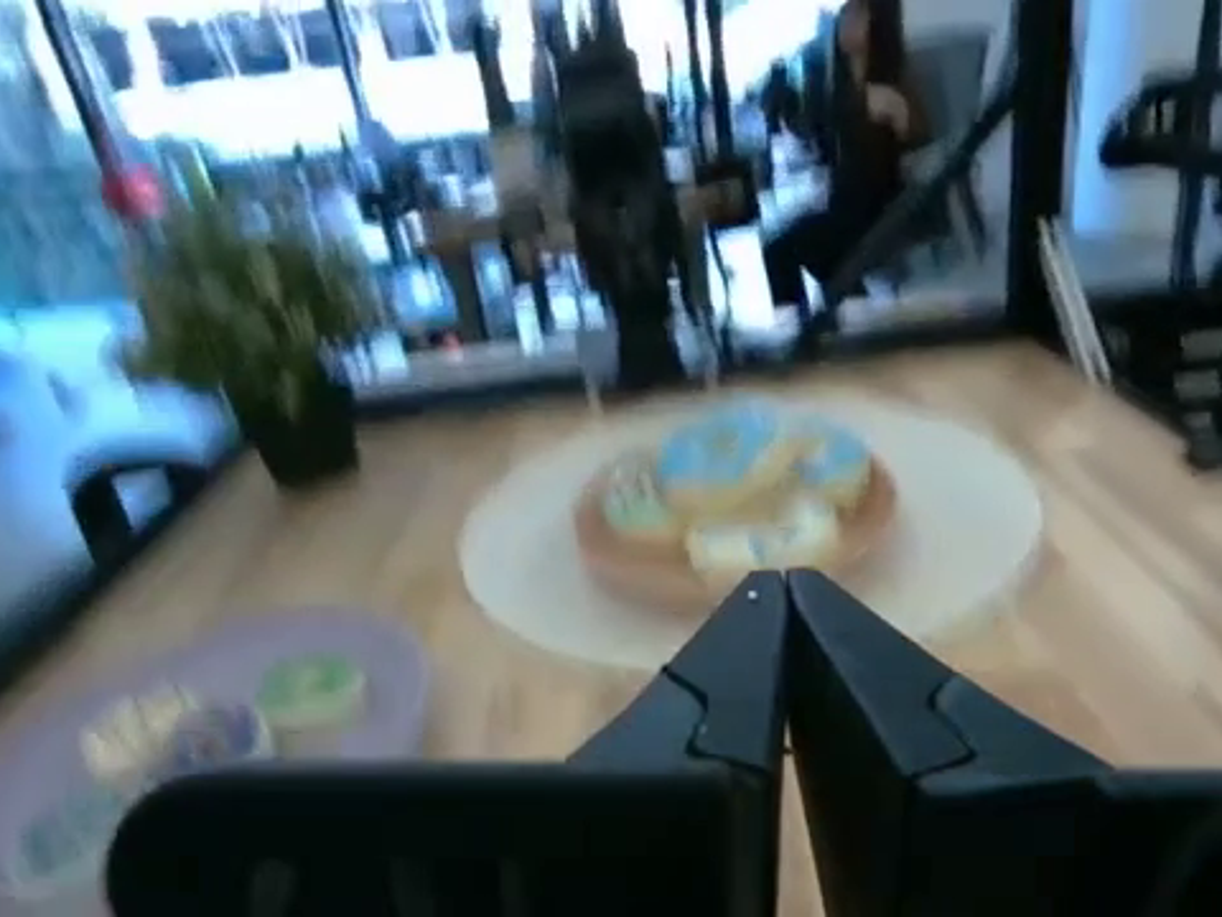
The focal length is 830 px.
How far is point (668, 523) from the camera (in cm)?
46.6
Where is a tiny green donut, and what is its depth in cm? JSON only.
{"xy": [314, 686], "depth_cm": 38.3}
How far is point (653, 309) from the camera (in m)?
0.724
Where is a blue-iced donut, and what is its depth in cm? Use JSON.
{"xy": [721, 457], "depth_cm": 44.7}
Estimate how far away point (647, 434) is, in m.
0.638
